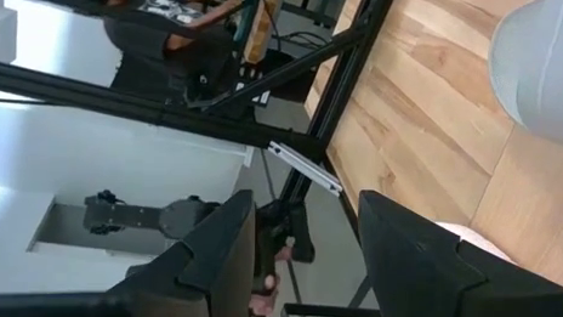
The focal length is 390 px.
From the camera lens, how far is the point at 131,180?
4.428m

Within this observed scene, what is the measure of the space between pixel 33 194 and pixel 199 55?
11.706 ft

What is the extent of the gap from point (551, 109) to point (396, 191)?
299 millimetres

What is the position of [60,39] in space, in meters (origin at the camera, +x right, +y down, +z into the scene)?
(-2.397, -1.287, 4.161)

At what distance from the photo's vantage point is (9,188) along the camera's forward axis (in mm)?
4211

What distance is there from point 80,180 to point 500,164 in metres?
4.687

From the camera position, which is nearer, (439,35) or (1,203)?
(439,35)

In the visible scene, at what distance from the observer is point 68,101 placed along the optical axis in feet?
2.002

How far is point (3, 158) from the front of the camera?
13.332ft

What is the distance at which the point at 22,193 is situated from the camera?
424.3 centimetres

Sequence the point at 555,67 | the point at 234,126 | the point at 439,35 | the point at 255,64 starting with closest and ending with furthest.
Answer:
the point at 555,67, the point at 439,35, the point at 234,126, the point at 255,64

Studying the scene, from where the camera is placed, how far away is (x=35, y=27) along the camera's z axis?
13.350 ft

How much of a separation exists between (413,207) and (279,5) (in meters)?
1.317

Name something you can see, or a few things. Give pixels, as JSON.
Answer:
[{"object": "person", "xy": [146, 32]}]

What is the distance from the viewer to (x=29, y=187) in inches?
168.41

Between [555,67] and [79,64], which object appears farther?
[79,64]

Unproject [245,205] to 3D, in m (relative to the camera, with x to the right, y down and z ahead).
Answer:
(-0.008, 0.011, 0.092)

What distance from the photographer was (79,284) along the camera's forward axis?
12.330 feet
